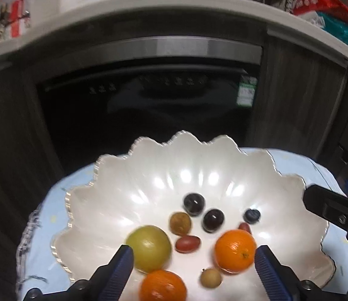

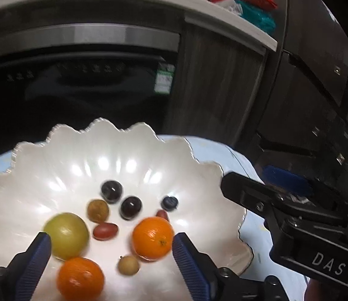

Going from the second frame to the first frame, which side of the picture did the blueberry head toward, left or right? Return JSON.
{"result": "right"}

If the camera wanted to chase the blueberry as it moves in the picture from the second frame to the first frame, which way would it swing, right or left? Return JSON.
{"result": "right"}

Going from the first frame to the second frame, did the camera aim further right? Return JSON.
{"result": "yes"}

